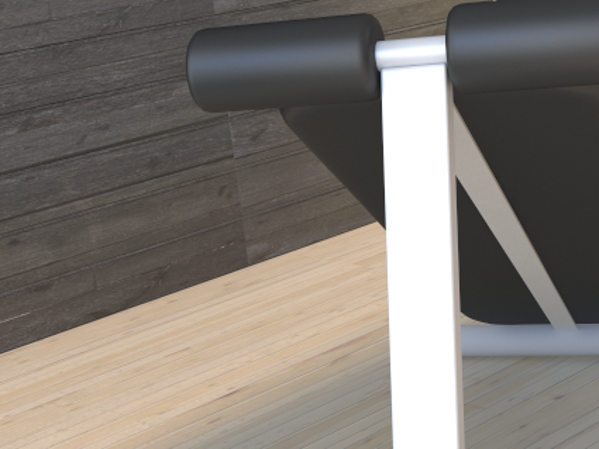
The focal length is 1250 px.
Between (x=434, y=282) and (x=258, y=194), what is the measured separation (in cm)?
204

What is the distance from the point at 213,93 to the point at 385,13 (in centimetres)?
228

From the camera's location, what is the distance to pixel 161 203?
2965mm

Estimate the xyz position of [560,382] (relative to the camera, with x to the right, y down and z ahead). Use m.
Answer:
(0.46, 0.28, 2.19)

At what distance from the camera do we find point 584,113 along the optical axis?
1239 mm

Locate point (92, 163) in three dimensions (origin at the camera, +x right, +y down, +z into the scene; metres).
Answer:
(-0.47, -0.14, 2.83)

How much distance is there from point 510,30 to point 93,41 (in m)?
1.84

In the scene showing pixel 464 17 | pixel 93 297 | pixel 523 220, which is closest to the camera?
pixel 464 17

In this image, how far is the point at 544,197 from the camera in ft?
4.99

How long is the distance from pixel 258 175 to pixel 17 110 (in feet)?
2.30

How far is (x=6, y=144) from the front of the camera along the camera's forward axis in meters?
2.68

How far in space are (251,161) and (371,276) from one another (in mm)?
444

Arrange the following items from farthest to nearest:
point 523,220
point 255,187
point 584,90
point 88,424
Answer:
point 255,187
point 88,424
point 523,220
point 584,90

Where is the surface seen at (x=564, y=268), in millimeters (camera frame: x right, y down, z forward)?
(390, 64, 1843)

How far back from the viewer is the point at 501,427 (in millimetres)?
2039

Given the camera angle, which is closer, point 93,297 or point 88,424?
point 88,424

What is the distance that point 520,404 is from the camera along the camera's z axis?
2118 mm

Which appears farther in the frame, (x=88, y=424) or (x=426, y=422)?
(x=88, y=424)

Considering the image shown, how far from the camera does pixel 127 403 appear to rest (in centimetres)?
234

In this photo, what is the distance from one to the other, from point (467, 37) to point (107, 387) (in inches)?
59.4

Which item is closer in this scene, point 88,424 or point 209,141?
point 88,424

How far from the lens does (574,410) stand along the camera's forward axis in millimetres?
2069

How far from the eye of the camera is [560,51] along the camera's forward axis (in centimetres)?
108
